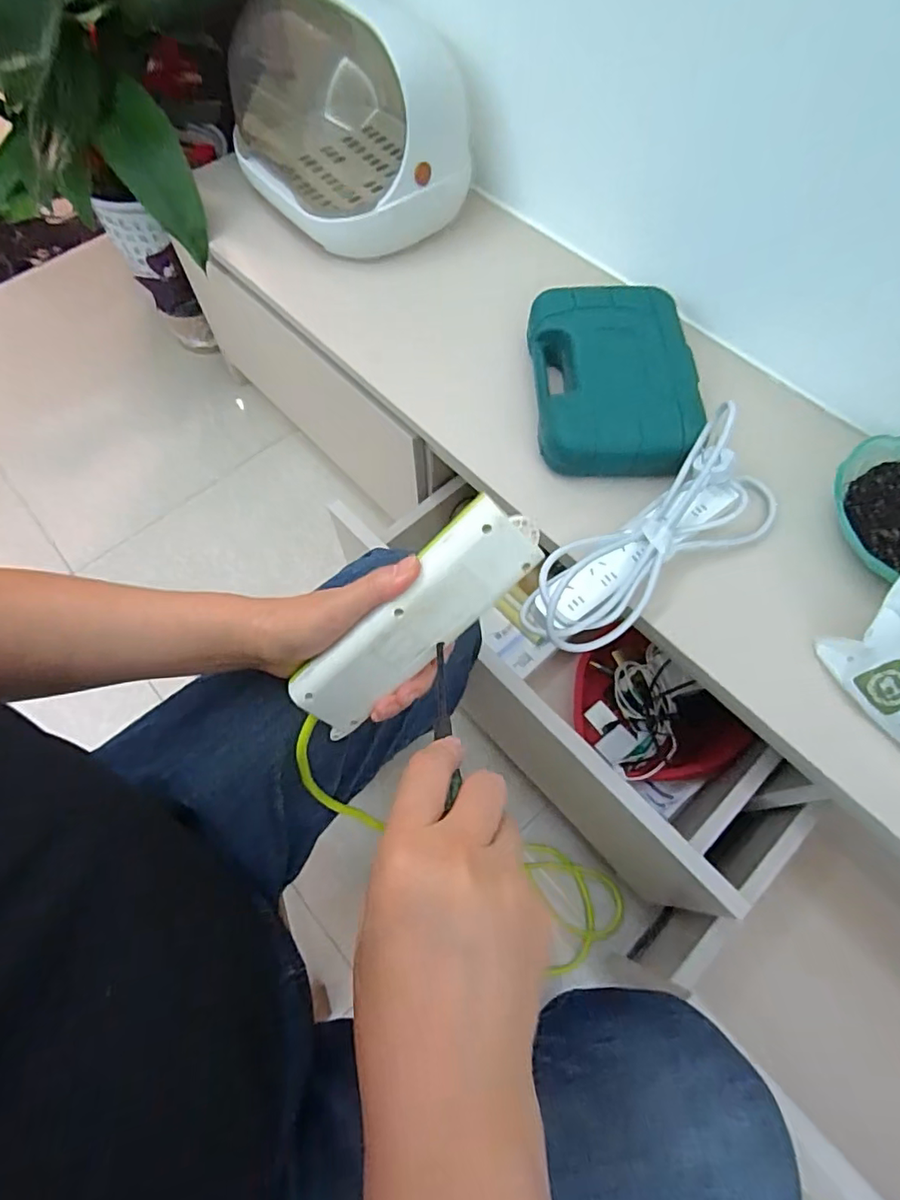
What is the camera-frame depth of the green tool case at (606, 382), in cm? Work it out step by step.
Edge pixels: (616, 285), (616, 478)
True size across the line of sight ~ 20.9 cm
Size in pixels = 478 - 285 = 193 px
Focal length ~ 570 px
Distance = focal length * true size / size in pixels = 570 * 20.9 / 193 = 61.7 cm
